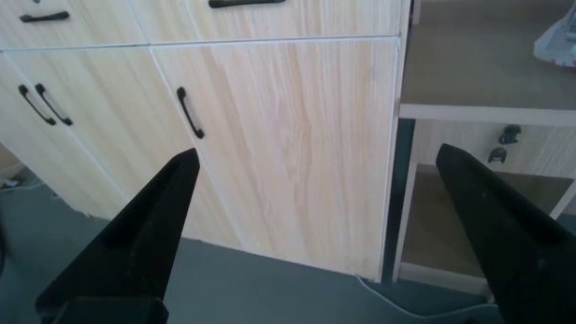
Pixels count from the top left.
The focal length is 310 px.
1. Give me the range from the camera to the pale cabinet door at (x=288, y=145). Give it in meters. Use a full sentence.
The depth of the pale cabinet door at (x=288, y=145) is 0.608 meters.
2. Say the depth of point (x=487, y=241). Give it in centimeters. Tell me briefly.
The camera sees point (x=487, y=241) at a depth of 9.5 centimeters.
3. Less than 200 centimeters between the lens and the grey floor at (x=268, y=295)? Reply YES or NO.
YES
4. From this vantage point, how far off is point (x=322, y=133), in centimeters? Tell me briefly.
The z-distance from the camera to point (x=322, y=133) is 56.5 centimeters.
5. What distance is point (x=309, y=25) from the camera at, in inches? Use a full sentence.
Relative to the camera, point (x=309, y=25) sits at a depth of 17.3 inches.
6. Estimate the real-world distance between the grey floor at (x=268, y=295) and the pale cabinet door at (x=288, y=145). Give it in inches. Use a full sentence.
distance from the grey floor at (x=268, y=295) to the pale cabinet door at (x=288, y=145) is roughly 22.3 inches
